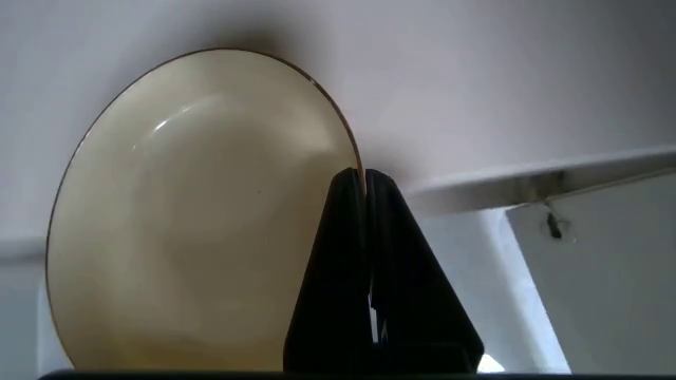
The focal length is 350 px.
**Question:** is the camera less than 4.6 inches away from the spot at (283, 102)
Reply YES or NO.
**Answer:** NO.

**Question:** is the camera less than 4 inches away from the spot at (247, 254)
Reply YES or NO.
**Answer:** NO.

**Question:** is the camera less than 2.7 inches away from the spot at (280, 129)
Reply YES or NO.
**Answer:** NO.

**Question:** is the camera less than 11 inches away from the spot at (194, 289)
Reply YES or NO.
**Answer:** YES.

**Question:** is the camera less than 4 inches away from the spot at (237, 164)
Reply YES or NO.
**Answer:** NO.

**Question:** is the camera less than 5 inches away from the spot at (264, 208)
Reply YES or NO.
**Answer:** NO.

